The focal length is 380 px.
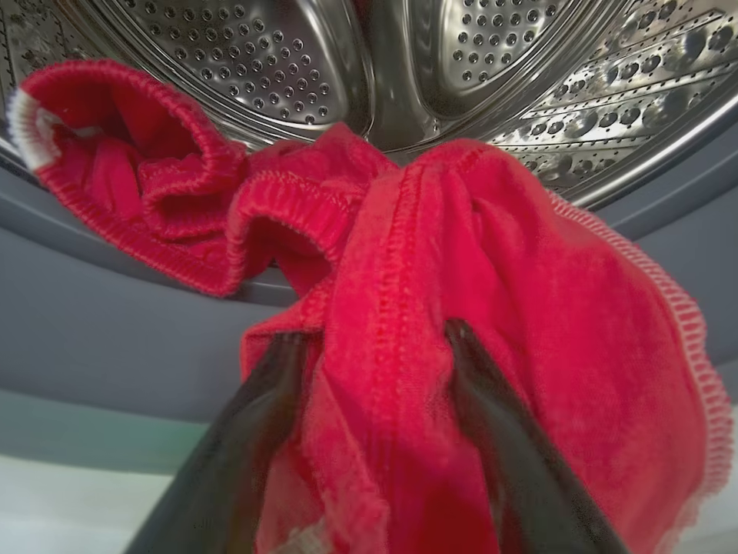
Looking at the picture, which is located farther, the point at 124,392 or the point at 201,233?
the point at 201,233

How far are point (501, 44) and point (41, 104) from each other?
35.7cm

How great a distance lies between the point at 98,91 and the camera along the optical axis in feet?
0.399

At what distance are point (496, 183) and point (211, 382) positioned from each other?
0.104 meters

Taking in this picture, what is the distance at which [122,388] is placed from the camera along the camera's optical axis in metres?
0.102

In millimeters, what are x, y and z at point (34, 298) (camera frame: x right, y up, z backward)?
(-94, -6, -102)

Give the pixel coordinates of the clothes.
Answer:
(536,308)

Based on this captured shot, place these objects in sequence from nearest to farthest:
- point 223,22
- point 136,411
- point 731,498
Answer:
1. point 136,411
2. point 731,498
3. point 223,22

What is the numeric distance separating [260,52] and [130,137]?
0.259m

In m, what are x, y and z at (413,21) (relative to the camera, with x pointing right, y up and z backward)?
(0.040, 0.226, -0.317)

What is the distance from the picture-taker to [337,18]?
318mm

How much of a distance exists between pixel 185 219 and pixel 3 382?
0.070 meters

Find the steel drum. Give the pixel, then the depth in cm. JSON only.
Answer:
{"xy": [497, 61], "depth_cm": 34.2}

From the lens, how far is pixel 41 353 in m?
0.096

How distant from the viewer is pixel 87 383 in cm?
9.8

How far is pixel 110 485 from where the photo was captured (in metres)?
0.120

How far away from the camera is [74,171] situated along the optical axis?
0.121 metres

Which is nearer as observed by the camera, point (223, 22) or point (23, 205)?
point (23, 205)

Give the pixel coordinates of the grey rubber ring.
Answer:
(37, 308)

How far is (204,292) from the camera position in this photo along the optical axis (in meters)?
0.134
